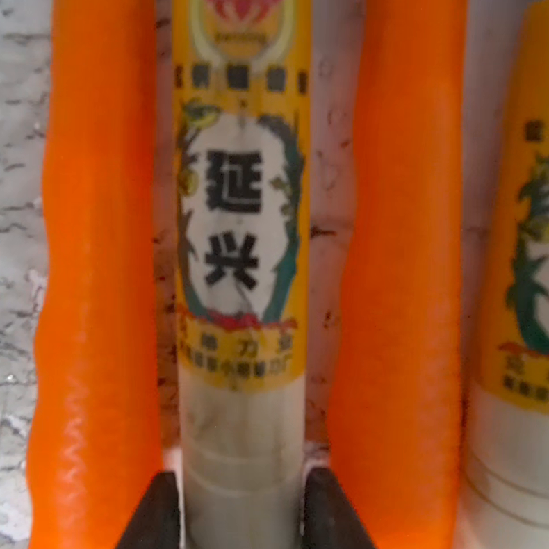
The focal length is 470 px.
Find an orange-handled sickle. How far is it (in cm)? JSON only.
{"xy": [395, 412], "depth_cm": 8.4}
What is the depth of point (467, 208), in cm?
9.2
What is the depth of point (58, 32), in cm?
7.3
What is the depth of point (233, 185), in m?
0.066
